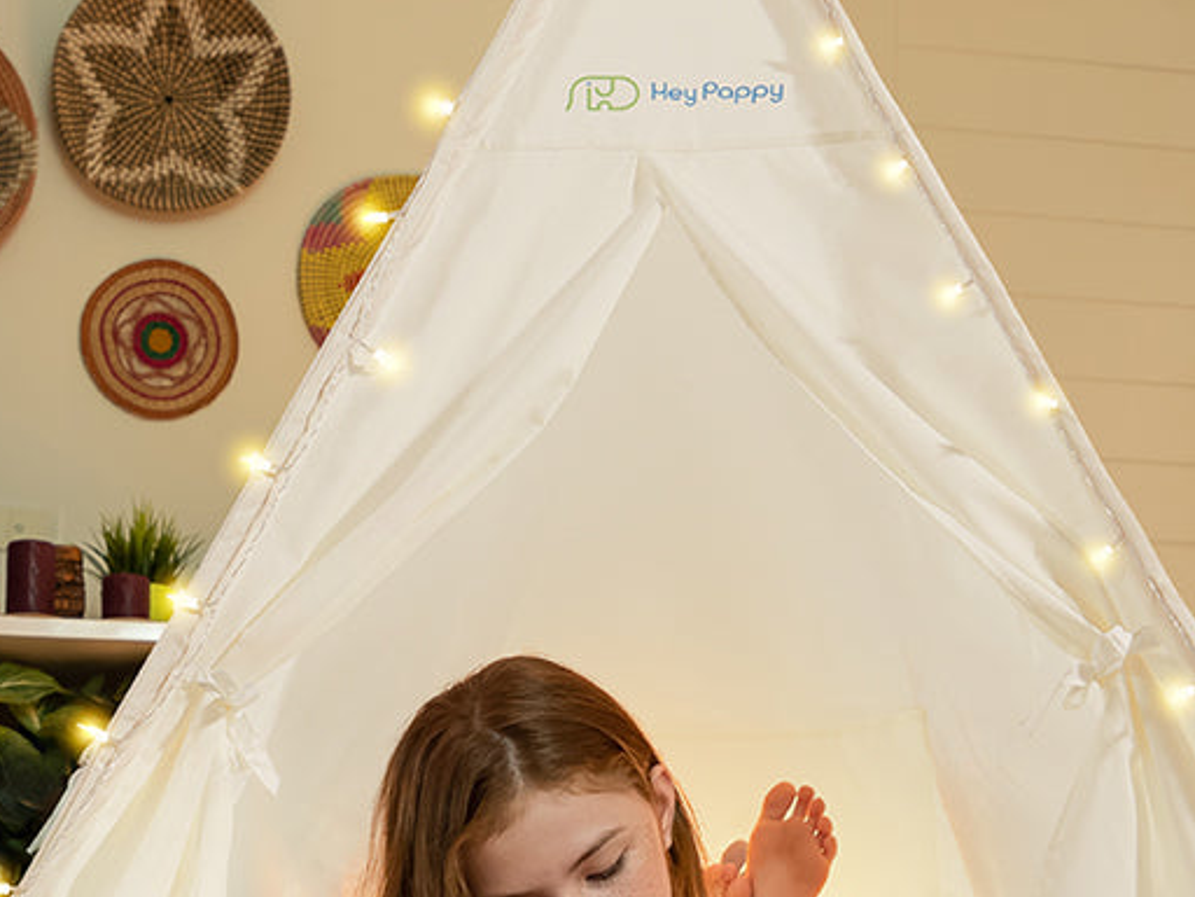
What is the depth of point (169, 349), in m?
3.396
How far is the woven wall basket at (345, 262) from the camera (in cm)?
346.1
